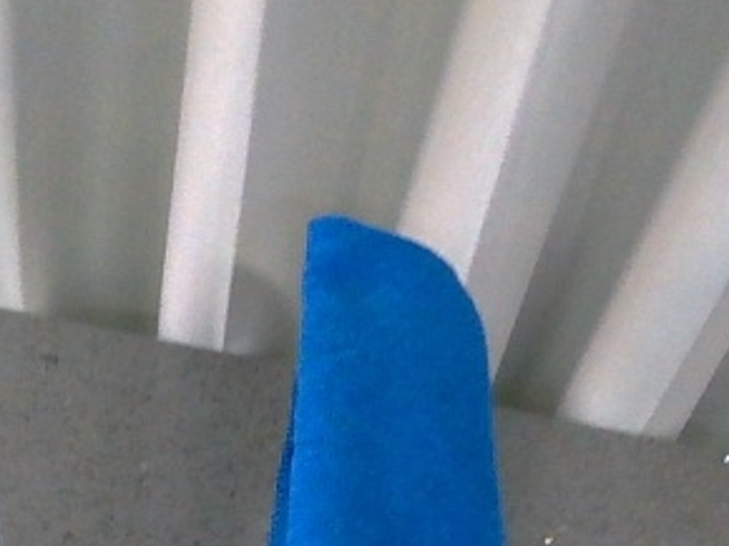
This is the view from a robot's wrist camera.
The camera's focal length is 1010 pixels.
range to the spot at pixel x=393, y=124: 0.60 meters
relative depth the spot at pixel x=715, y=484 wrt the spot at pixel x=224, y=117: 0.10 meters
the spot at pixel x=290, y=74 depth from viewpoint: 0.55 meters
the spot at pixel x=428, y=202 z-depth: 0.61 meters
depth reading for the spot at pixel x=451, y=187: 0.59 meters
